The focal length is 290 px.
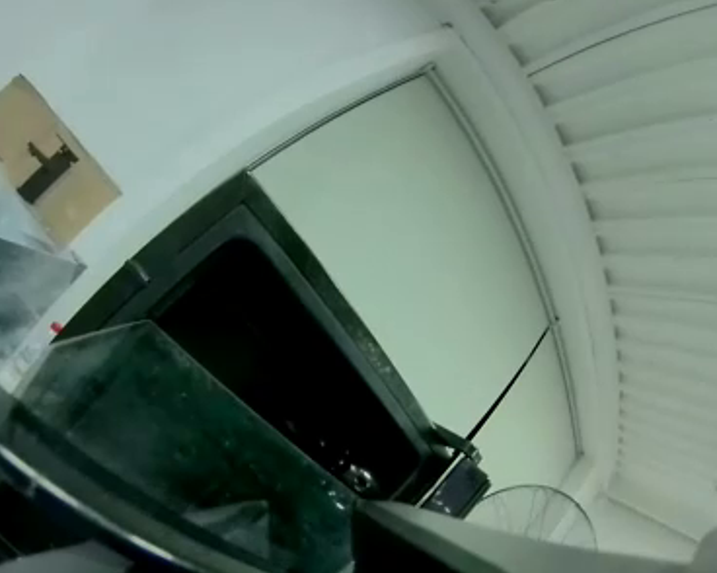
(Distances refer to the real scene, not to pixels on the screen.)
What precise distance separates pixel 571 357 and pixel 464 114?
1.79 m

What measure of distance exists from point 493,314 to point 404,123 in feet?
3.53

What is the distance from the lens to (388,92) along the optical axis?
136.1cm

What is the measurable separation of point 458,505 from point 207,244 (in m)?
0.35

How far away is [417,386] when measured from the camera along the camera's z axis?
1.34 m

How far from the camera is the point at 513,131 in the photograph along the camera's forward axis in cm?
150.8

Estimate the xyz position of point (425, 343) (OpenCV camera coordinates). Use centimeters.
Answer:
(31.9, 26.1, 136.5)

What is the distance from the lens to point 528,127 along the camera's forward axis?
1465mm

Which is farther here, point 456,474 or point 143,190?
point 143,190

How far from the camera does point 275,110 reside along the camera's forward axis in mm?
874

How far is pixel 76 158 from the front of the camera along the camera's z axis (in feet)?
1.82

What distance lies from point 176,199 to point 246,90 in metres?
0.41

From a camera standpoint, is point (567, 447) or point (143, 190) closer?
point (143, 190)

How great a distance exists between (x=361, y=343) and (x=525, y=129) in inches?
69.22

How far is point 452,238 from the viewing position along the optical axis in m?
1.48

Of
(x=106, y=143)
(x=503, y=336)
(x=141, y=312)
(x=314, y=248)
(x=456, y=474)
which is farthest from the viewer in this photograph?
(x=503, y=336)

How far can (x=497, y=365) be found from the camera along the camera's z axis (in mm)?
1631

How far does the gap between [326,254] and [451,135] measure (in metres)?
0.99

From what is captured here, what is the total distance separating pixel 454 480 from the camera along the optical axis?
0.889ft

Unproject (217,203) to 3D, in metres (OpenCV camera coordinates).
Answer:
(-0.099, -0.064, 0.200)

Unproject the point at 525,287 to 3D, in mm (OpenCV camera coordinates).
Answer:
(1032, -28, 1778)

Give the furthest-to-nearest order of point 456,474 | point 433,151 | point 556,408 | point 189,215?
point 556,408, point 433,151, point 456,474, point 189,215

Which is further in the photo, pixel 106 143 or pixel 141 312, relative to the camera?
pixel 106 143
